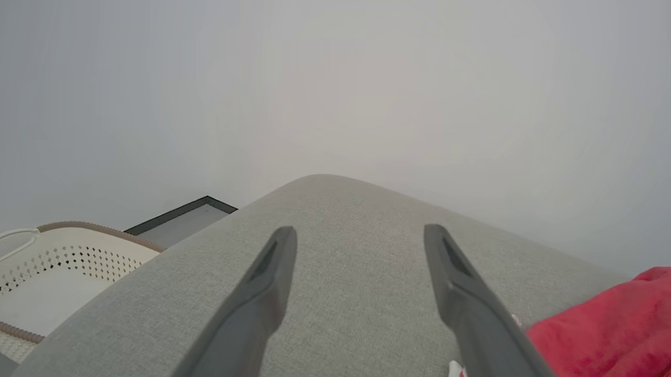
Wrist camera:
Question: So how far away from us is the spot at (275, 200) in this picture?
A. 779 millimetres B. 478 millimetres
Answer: B

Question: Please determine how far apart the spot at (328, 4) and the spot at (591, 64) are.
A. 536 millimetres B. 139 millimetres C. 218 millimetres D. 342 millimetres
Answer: A

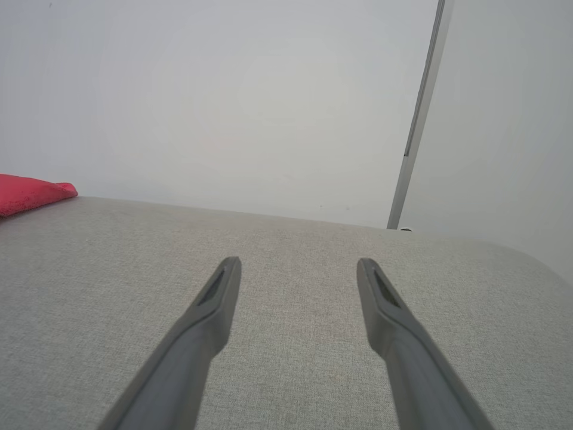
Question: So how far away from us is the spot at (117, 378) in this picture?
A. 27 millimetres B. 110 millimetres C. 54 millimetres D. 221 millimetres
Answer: D

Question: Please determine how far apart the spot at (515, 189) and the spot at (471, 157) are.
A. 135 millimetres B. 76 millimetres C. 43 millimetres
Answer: A

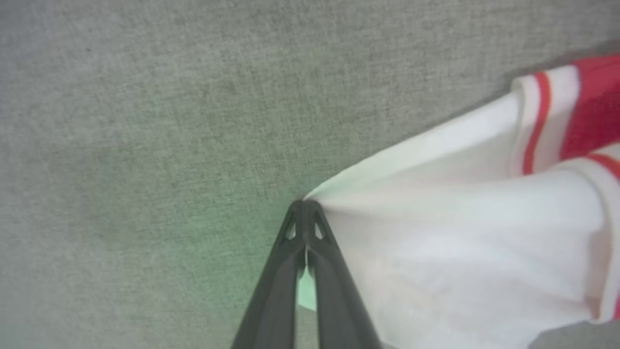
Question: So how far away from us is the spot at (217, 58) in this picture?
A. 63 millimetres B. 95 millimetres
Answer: B

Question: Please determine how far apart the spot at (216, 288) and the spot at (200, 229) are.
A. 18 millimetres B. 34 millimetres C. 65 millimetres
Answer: B

